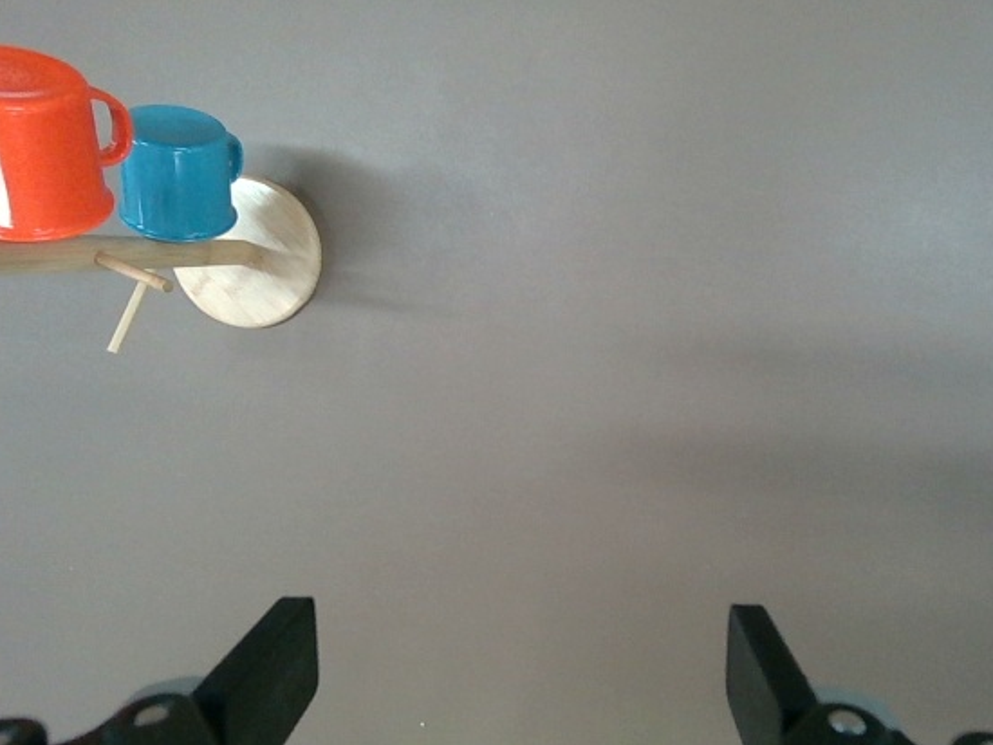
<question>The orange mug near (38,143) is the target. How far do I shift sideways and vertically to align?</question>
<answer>23.7 centimetres left, then 15.8 centimetres up.</answer>
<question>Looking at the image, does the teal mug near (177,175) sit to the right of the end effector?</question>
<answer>No.</answer>
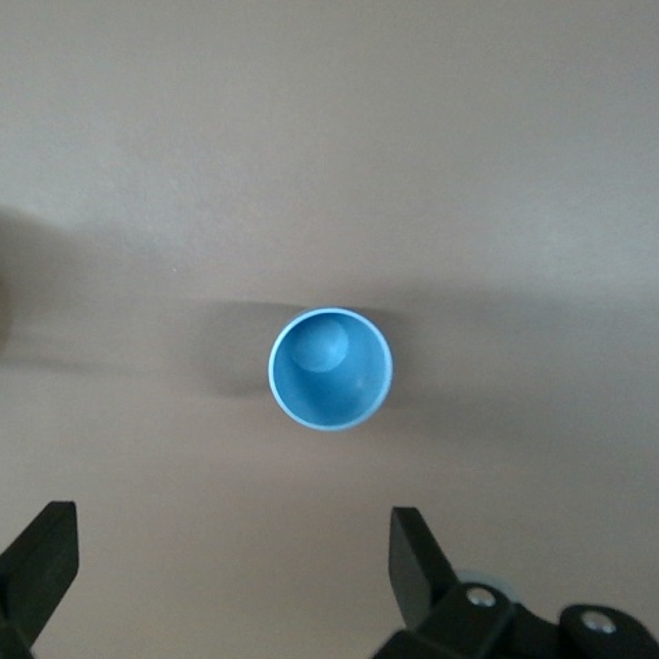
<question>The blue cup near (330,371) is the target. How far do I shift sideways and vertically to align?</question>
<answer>6.1 centimetres right, then 0.8 centimetres up.</answer>
